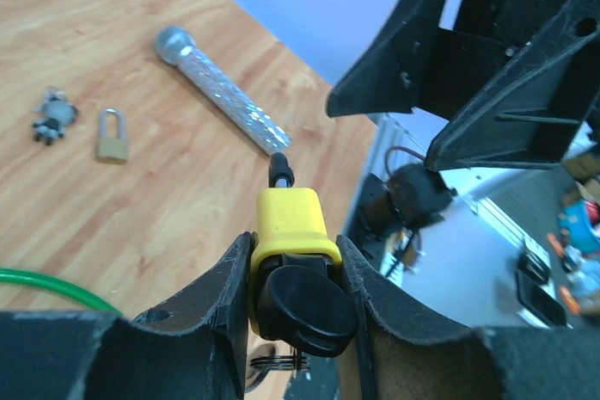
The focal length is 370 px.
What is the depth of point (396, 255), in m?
0.610
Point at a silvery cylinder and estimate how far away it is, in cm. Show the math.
Position in the image: (221, 90)
Edges: (160, 31), (281, 152)
Size in pixels = √((281 − 160)² + (152 − 31)²) = 171 px
Actual size ≈ 23.1 cm
Distance = focal length × actual size ÷ size in pixels = 370 × 23.1 ÷ 171 = 50.0 cm
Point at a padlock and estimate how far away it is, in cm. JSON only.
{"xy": [112, 150], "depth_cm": 40.9}
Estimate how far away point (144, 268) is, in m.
0.383
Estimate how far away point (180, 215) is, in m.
0.433
